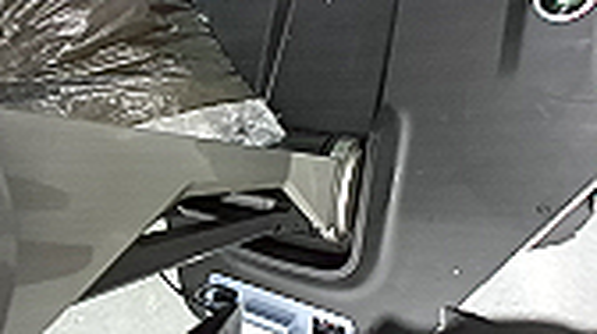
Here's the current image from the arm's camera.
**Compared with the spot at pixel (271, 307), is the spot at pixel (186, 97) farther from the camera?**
no

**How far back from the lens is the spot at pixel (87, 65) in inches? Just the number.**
10

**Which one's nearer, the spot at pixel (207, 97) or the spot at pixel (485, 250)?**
spot at pixel (207, 97)

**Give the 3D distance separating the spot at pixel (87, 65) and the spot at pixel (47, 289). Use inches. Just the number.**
9

